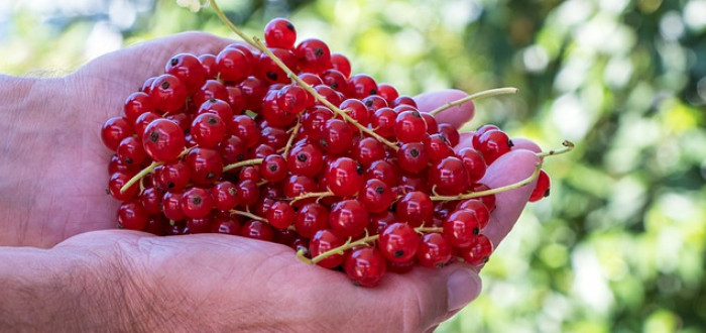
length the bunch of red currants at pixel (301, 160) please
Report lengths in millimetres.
Around 129 millimetres.

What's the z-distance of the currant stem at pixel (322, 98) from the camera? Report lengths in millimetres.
Around 343 millimetres.

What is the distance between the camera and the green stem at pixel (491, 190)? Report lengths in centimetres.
Around 33.9 centimetres.

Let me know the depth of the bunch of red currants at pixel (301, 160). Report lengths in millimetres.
Around 342 millimetres.

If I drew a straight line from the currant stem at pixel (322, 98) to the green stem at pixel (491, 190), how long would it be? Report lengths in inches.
Around 2.2 inches.

